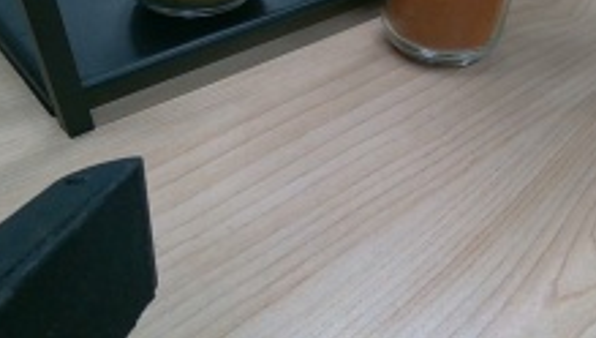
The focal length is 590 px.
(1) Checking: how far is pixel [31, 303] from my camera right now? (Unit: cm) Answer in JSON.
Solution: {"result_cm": 6.6}
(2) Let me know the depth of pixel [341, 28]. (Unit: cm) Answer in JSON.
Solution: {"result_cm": 30.3}
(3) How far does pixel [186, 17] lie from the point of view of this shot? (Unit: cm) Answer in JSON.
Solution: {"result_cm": 28.8}
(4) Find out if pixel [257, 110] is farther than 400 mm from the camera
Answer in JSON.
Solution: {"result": false}
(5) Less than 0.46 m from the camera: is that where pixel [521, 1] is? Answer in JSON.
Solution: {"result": true}
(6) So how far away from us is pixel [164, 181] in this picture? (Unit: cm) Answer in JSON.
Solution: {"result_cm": 22.2}
